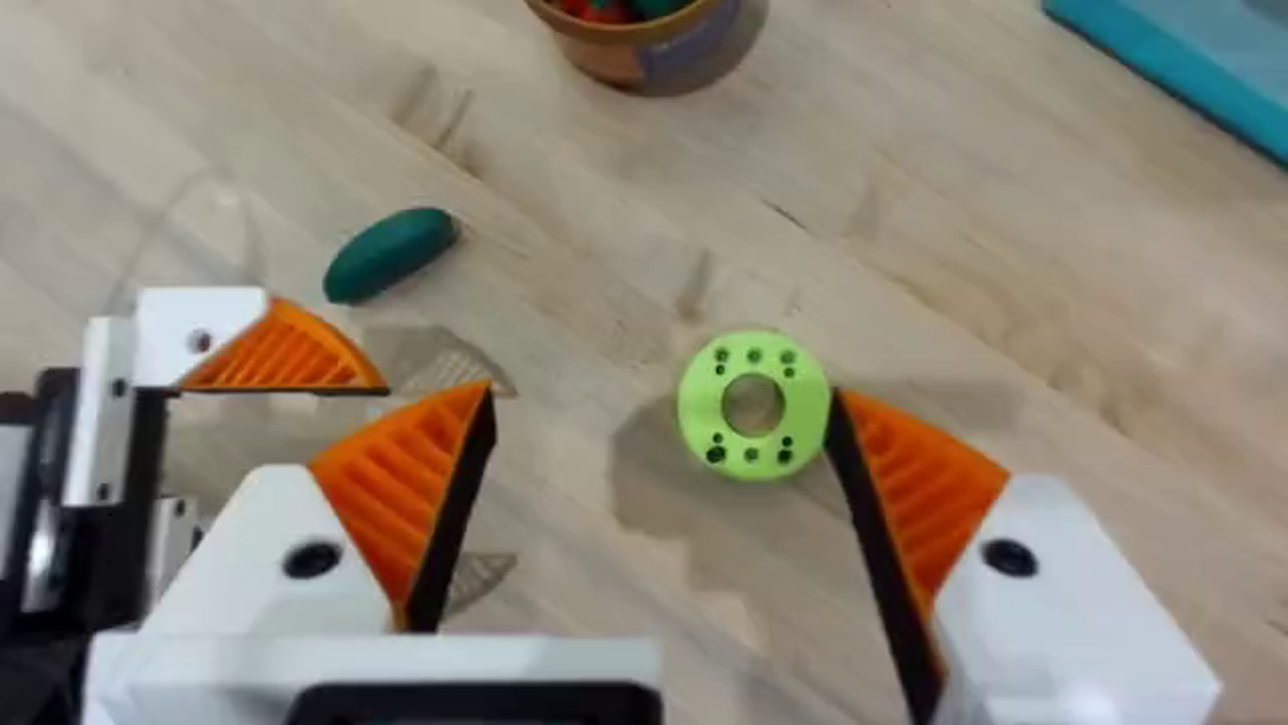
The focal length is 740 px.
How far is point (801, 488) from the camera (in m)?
0.44
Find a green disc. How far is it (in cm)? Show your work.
Position in the image: (749, 409)
Edges: (753, 333), (753, 480)
Span in pixels = 480 - 333 = 147 px
True span ≈ 8.4 cm
Distance from the camera = focal length × true span / span in pixels = 740 × 8.4 / 147 = 42.3 cm
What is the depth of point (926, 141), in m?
0.42
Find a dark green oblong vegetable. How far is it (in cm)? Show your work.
Position in the image: (393, 250)
Edges: (324, 290), (450, 214)
Span in pixels = √((450 - 324)² + (290 - 214)²) = 147 px
True span ≈ 8.5 cm
Distance from the camera = focal length × true span / span in pixels = 740 × 8.5 / 147 = 42.8 cm
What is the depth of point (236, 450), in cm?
45.7
